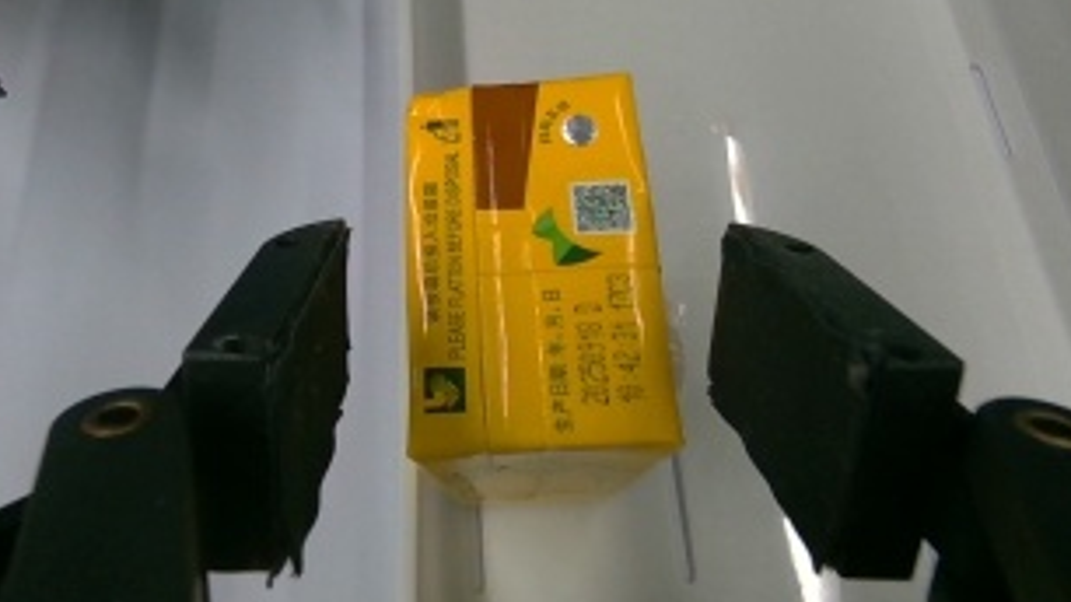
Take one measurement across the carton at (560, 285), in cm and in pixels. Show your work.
Actual size ≈ 4.0 cm
Endpoints: (408, 299), (659, 276)
Apparent size = √((659 − 408)² + (299 − 276)²) = 252 px
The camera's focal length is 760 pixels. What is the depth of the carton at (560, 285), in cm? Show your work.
Distance from the camera = focal length × actual size / apparent size = 760 × 4.0 / 252 = 12.1 cm
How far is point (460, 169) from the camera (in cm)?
13.0
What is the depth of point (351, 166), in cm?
25.7
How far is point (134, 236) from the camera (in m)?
0.251
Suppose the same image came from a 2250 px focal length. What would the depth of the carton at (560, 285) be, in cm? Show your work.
Distance from the camera = focal length × actual size / apparent size = 2250 × 4.0 / 252 = 35.7 cm
